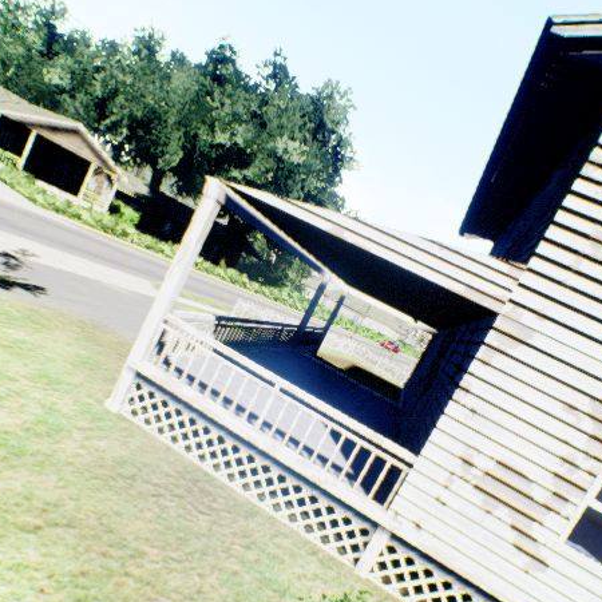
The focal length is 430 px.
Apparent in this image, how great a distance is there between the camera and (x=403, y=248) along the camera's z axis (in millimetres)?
6504

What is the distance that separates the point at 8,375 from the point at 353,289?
16.7m

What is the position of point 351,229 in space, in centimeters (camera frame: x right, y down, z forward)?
(77, -108, 673)

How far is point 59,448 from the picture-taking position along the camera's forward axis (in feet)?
18.9

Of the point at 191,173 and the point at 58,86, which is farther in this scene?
the point at 58,86

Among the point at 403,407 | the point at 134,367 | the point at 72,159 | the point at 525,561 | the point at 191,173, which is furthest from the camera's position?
the point at 191,173

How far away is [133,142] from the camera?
212ft

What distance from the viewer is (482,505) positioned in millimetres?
5894

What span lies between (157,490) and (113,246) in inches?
1000

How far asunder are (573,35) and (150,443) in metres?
8.37

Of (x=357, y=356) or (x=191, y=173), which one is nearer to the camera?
(x=357, y=356)

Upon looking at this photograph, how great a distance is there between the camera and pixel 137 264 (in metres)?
26.1

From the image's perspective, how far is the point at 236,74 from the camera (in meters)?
43.1

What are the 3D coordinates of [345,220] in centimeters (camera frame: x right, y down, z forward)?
(69, -123, 676)

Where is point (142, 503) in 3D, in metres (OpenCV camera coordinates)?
(-2.11, 2.70, 5.47)

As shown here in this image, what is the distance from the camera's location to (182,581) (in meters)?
4.52

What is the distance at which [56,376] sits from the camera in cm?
772

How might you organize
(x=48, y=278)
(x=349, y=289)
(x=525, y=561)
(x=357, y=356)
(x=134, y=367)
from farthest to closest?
(x=357, y=356), (x=349, y=289), (x=48, y=278), (x=134, y=367), (x=525, y=561)

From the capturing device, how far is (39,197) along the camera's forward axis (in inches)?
1147

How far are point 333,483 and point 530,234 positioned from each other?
5245 millimetres

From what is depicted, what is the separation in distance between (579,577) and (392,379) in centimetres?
2782

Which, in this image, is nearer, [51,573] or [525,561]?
[51,573]

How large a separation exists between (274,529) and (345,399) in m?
7.14
